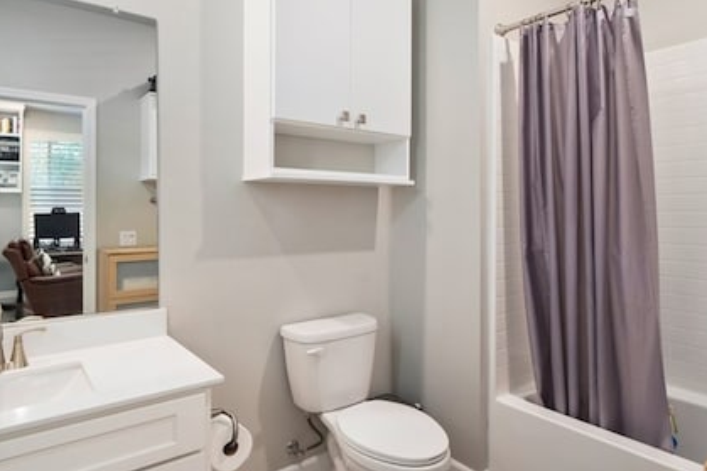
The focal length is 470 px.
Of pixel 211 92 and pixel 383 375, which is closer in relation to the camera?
pixel 211 92

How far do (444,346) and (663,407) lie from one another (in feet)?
2.66

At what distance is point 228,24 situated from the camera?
1.76 meters

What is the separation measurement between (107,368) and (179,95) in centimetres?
94

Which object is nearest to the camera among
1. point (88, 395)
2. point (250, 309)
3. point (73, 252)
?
point (88, 395)

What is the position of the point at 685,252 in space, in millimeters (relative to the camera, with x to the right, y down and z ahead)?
(1473, 70, 2053)

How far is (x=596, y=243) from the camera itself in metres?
1.65

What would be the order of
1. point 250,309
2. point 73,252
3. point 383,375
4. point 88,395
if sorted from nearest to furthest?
point 88,395, point 73,252, point 250,309, point 383,375

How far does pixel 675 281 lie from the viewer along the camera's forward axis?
209 cm

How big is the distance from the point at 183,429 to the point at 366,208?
127 centimetres

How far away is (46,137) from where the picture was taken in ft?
4.88

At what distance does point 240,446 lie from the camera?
1.63 m

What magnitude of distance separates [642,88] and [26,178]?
6.70 feet

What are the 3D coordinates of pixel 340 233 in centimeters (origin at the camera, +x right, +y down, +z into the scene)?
(-6, -1, 214)

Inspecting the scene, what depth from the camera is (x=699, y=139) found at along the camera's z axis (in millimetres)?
1983

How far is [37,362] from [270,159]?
3.08 feet

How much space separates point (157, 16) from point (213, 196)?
66 cm

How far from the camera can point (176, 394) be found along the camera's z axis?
4.00 ft

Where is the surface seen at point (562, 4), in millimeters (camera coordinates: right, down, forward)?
(1045, -1156, 2251)

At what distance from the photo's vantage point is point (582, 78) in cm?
166

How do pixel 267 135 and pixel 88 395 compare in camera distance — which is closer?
pixel 88 395

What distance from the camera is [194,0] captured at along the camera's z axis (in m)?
1.68

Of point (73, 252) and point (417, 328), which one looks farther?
point (417, 328)
